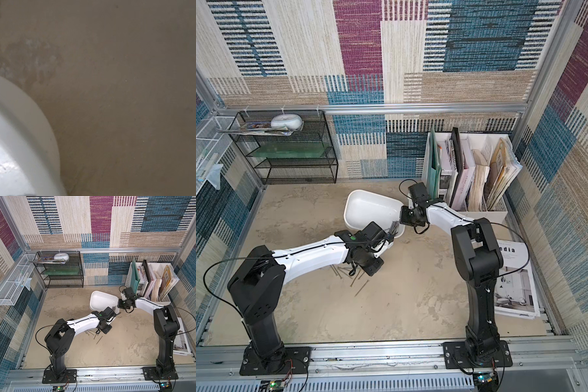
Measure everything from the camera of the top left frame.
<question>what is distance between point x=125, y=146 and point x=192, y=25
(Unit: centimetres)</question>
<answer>6.1 centimetres</answer>
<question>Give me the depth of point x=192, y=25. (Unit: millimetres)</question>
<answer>130 millimetres</answer>
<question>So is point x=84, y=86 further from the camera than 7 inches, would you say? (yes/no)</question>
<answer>no</answer>
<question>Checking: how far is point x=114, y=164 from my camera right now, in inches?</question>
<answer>5.3 inches</answer>
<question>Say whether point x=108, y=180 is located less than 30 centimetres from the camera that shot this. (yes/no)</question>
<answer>yes</answer>
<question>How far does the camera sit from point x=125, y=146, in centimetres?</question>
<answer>13.3 centimetres</answer>
